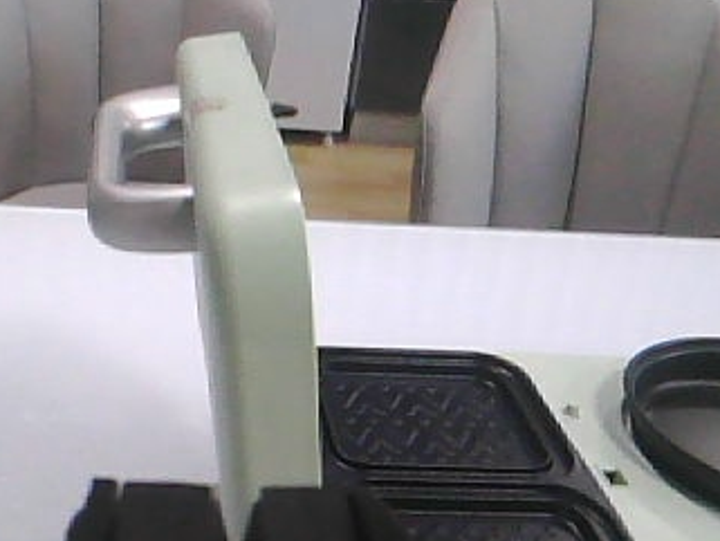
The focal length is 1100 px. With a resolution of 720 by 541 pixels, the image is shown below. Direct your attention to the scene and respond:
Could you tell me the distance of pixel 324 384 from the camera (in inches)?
23.37

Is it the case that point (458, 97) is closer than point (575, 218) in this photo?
Yes

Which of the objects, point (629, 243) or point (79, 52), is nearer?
point (629, 243)

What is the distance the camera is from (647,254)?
3.241 ft

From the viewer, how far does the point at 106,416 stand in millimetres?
637

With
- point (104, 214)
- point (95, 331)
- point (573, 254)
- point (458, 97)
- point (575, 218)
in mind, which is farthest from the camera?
point (575, 218)

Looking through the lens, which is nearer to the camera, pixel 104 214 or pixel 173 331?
pixel 104 214

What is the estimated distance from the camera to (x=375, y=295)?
0.83 metres

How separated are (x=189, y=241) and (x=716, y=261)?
0.73 m

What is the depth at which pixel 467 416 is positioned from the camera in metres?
0.59

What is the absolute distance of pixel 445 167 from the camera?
53.78 inches

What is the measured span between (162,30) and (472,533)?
137.4 centimetres

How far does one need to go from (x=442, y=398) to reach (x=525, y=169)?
91.3cm

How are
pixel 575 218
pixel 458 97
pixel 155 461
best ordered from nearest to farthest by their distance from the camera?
pixel 155 461, pixel 458 97, pixel 575 218

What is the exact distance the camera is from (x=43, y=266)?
802mm

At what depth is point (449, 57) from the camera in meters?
1.38

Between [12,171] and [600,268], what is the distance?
1036mm

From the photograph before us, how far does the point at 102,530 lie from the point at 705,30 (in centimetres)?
146.9

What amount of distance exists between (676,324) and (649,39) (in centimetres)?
70.4

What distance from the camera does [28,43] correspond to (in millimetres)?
1640

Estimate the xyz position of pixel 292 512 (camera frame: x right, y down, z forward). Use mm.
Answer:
(-6, 23, 105)

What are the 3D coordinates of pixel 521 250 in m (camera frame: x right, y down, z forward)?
(0.135, -0.017, 0.953)

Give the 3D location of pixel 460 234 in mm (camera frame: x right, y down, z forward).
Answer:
(87, -31, 971)
